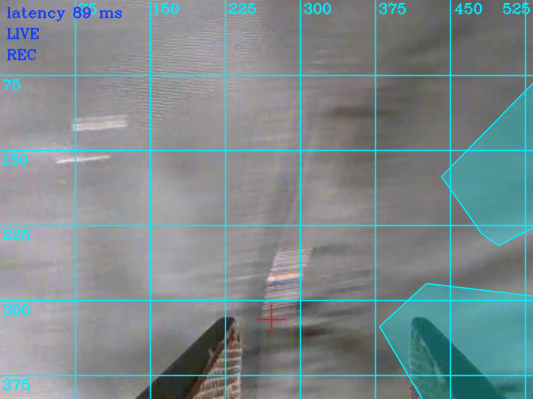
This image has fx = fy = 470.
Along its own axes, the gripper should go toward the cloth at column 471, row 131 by 2in to the right and 1in up.
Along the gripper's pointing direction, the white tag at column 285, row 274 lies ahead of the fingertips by 3in.
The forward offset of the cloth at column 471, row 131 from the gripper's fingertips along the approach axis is 3in.
